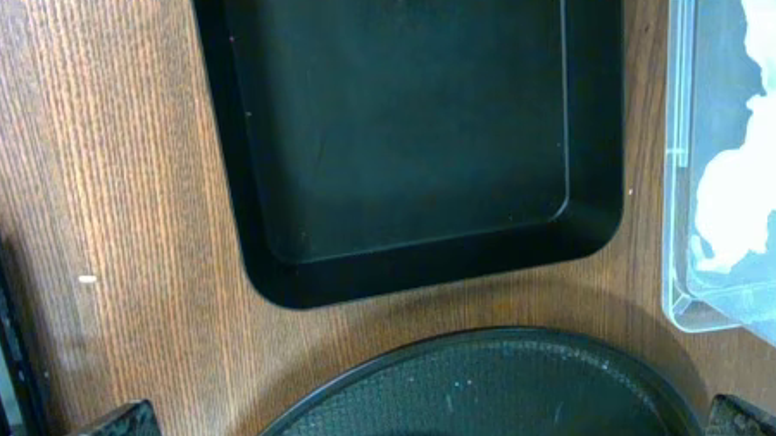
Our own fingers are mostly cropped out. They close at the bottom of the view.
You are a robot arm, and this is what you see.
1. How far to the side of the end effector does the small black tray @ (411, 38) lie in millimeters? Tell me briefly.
Estimate: 14 mm to the left.
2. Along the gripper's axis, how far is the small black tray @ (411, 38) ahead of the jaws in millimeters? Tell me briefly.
222 mm in the pointing direction.
